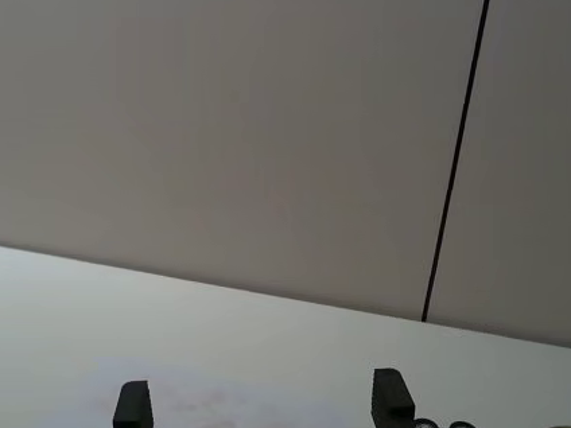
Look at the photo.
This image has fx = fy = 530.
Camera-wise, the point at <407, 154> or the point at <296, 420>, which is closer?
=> The point at <296, 420>
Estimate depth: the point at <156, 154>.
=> 58.5 centimetres
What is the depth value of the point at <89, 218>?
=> 61.8 centimetres
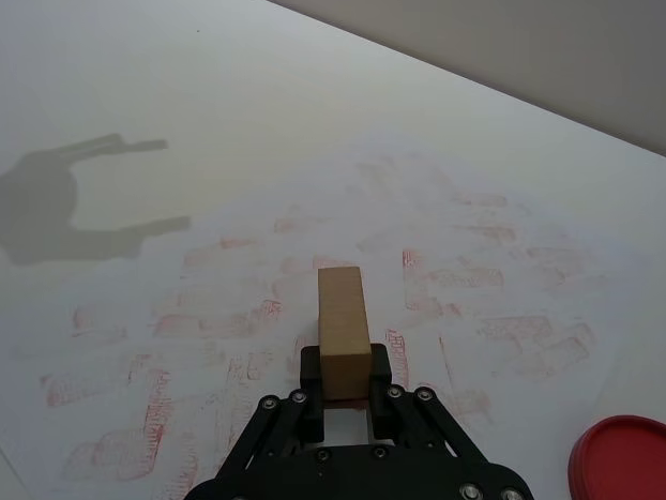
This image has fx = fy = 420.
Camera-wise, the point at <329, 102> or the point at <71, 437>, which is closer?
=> The point at <71, 437>
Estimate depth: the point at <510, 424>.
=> 18.0 centimetres
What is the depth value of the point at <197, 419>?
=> 16.7 centimetres
